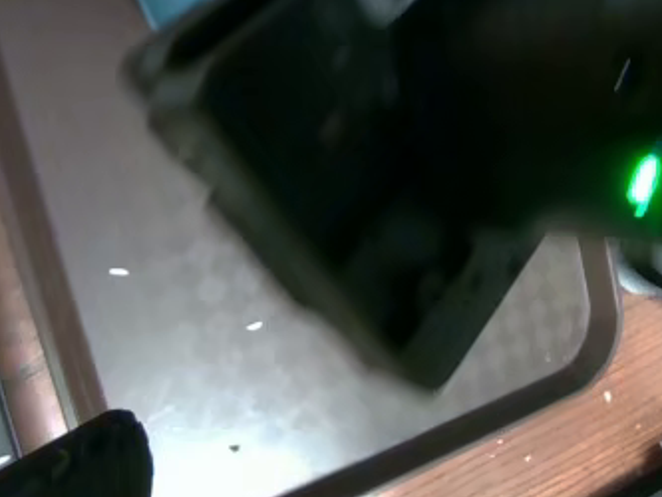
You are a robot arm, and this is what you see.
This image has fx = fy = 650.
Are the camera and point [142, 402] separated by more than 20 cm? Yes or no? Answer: yes
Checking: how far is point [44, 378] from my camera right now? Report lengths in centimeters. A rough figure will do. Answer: The camera is 30 cm from point [44, 378].
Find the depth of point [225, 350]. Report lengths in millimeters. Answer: Its depth is about 324 mm.
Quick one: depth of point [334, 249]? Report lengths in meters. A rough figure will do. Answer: It's about 0.10 m away.
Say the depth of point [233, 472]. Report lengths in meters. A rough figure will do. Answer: Point [233, 472] sits about 0.33 m away.
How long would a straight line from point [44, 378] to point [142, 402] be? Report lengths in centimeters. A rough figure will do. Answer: Around 4 cm.
